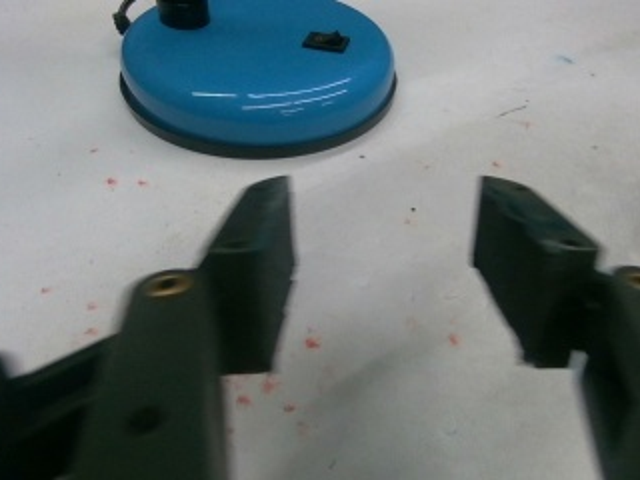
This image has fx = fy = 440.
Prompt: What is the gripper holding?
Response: Nothing, it's empty.

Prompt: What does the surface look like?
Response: It is a whitish surface with scattered red specks and a few dark marks.

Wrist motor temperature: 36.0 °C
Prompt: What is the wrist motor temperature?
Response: The wrist motor temperature is 36.0 °C.

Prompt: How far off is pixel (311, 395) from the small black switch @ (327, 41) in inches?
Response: 6.8 inches.

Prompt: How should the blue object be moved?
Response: Grip it gently and steadily, keeping clear of its switch and the cord at its back.

